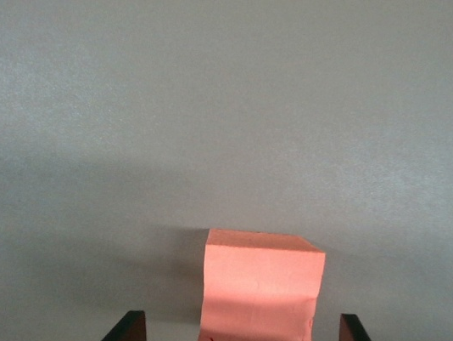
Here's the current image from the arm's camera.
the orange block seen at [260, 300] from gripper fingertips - 20 mm
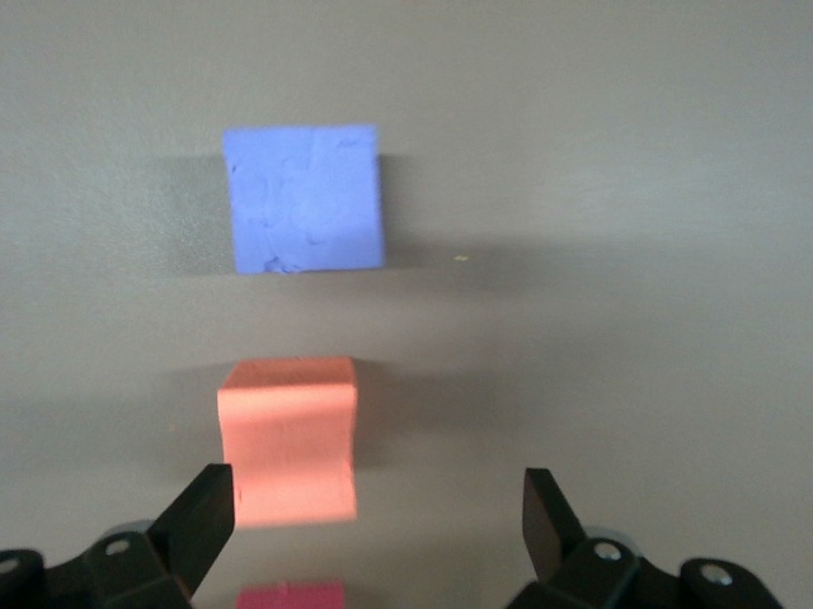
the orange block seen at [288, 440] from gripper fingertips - 67 mm
